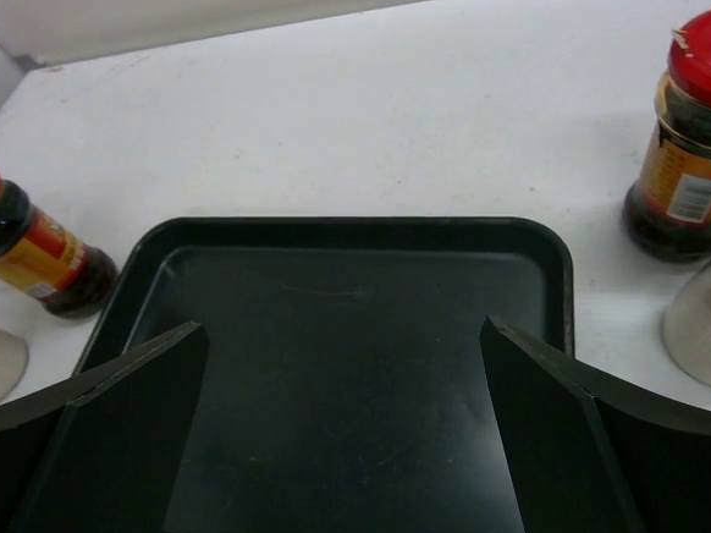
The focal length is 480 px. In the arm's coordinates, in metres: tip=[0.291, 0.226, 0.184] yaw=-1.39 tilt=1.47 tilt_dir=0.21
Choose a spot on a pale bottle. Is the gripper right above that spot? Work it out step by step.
Pale bottle: pixel (709, 325)
Spot straight below the gripper: (430, 453)
Error right in the image: about 0.149 m
Error up in the image: about 0.038 m
Image right, in the arm's axes = (cos(yaw), sin(yaw)) = (cos(-1.39), sin(-1.39)) = (0.180, -0.984)
Image up, in the arm's axes = (-sin(yaw), cos(yaw)) = (0.984, 0.180)
Move = error right * image right + error up * image up = 0.149 * (0.180, -0.984) + 0.038 * (0.984, 0.180) = (0.064, -0.140) m
New position = tip + move = (0.291, 0.226) + (0.064, -0.140) = (0.355, 0.086) m
Distance to move = sqrt(0.064^2 + (-0.140)^2) = 0.154 m
Lined up (within 0.02 m)? 0.154 >= 0.02, so no
